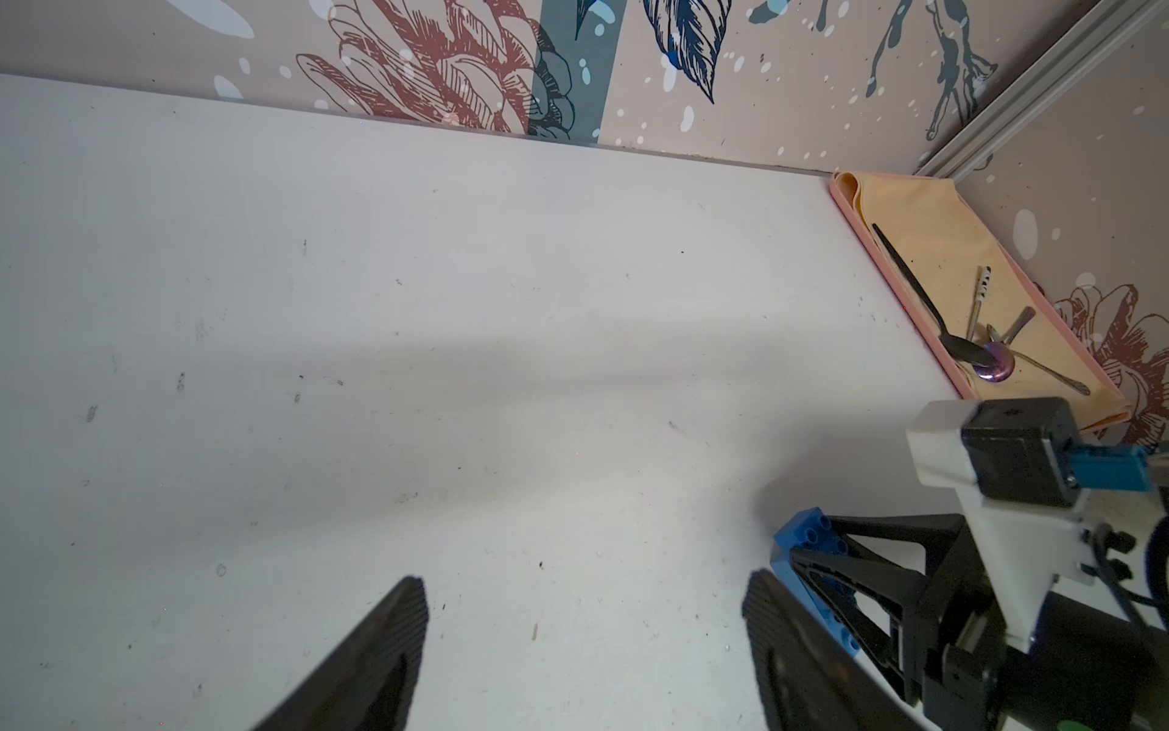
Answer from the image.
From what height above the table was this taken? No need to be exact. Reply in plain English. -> The camera is 28 centimeters above the table.
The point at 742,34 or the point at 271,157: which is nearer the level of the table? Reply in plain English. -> The one that's lower is the point at 271,157.
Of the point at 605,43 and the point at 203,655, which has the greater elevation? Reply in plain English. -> The one that's higher is the point at 605,43.
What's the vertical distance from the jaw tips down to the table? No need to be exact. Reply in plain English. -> To bring its tips level with the table, the hand must descend 17 centimeters.
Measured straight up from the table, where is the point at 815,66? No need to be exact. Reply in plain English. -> Relative to the table, the height of the point at 815,66 is 9 centimeters.
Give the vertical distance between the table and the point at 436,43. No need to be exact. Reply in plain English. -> The point at 436,43 is 5 centimeters above the table.
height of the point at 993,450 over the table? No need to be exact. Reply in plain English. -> The point at 993,450 is 17 centimeters above the table.
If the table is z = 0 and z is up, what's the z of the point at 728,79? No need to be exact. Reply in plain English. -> The point at 728,79 is 6 centimeters above the table.
